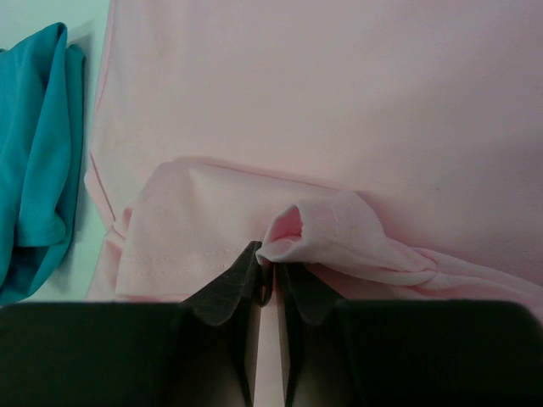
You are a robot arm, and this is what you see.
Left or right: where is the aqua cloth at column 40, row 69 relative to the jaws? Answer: left
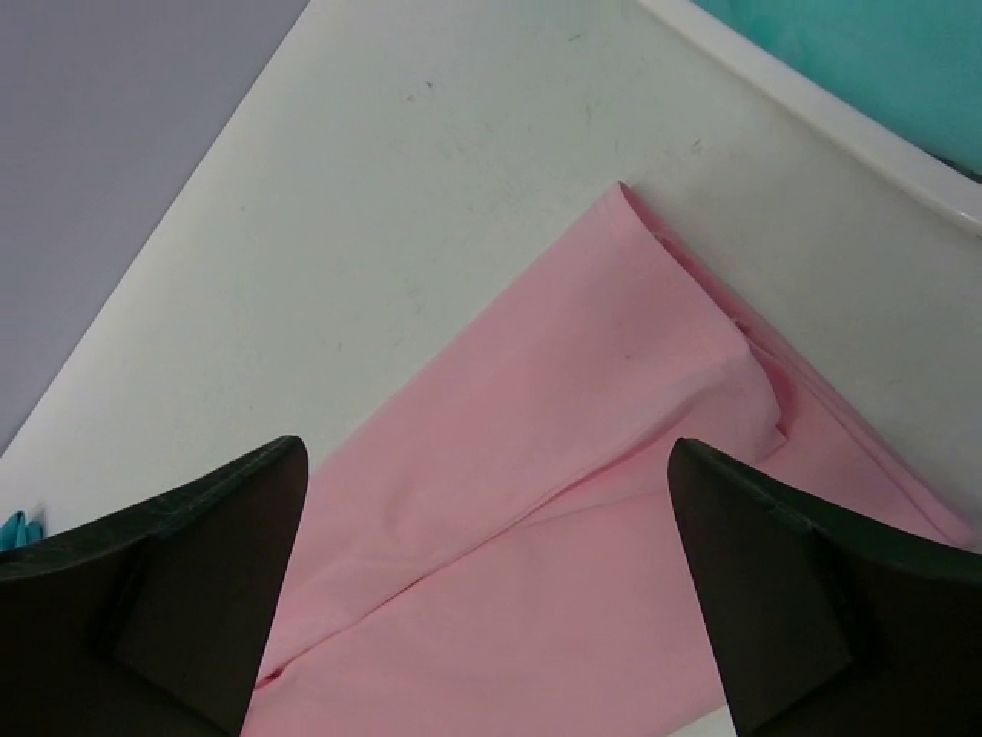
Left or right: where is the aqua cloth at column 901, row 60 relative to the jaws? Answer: right
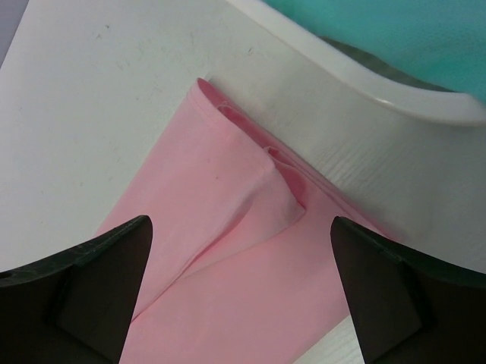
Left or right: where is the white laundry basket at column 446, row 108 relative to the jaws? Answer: right
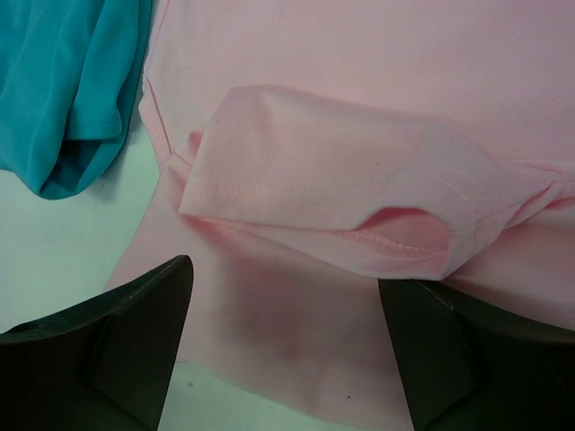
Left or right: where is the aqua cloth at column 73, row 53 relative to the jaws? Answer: left
